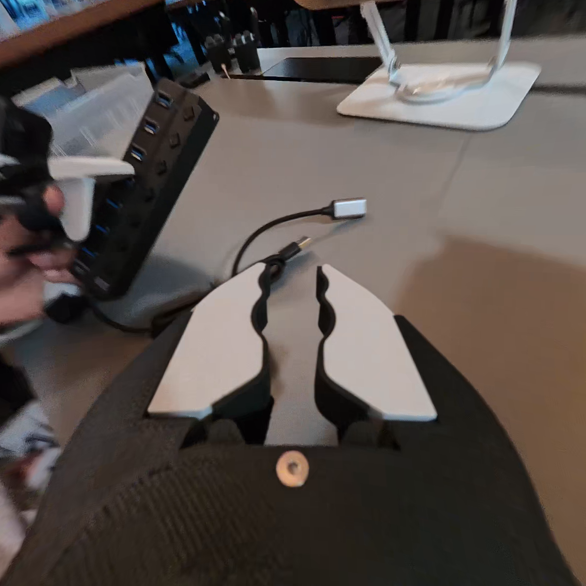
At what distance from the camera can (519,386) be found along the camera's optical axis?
0.160 meters

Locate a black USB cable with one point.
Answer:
[251, 239]

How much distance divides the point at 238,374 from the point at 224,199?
30.3 centimetres

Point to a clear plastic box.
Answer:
(95, 114)

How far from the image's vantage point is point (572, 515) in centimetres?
12.9

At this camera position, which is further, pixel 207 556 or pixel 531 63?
pixel 531 63

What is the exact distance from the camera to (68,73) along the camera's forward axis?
0.574 meters

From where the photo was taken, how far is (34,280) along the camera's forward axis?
0.753ft

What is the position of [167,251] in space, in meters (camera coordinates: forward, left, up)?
(0.298, 0.140, 0.046)

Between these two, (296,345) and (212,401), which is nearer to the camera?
(212,401)

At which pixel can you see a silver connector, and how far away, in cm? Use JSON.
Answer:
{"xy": [350, 208], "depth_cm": 25.5}

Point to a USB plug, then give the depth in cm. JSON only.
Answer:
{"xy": [300, 244], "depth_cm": 24.2}

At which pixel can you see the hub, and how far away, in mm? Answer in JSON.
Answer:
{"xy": [154, 187], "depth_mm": 203}

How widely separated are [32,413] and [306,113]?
54.2 cm

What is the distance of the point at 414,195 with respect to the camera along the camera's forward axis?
0.266m

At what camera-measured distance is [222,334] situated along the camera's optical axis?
86 millimetres

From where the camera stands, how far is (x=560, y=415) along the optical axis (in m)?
0.150

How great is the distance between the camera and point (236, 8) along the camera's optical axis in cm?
174.0

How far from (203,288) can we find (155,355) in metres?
0.184

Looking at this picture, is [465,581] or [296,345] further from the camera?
[296,345]

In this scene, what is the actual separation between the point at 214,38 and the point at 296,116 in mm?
428

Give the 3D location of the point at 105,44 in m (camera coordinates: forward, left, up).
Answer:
(0.597, 0.430, 0.569)
